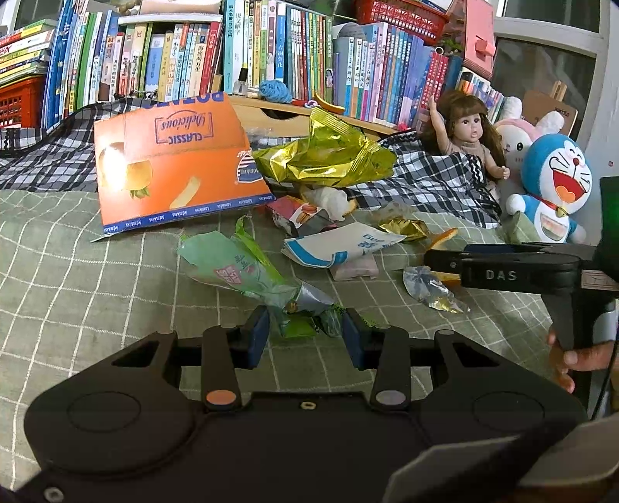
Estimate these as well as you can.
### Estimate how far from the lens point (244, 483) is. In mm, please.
35 millimetres

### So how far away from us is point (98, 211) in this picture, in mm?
215 millimetres

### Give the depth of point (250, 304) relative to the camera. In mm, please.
187 millimetres

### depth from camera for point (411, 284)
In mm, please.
245 millimetres

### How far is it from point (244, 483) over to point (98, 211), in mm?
266 millimetres

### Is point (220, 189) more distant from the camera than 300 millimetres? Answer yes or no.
no

